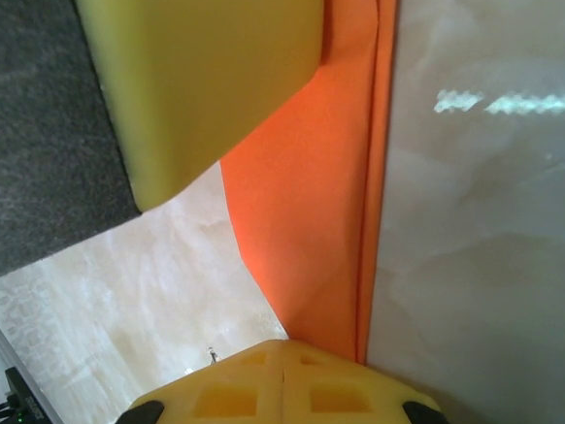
Estimate the real-world distance between the paper plane at (313, 241) and the point at (319, 397).
3.0 centimetres.
How far away does the paper plane at (313, 241) sit from the point where this was shot?
7.9 centimetres.
Depth of the point at (323, 130) from the viewer?
7.0 centimetres.
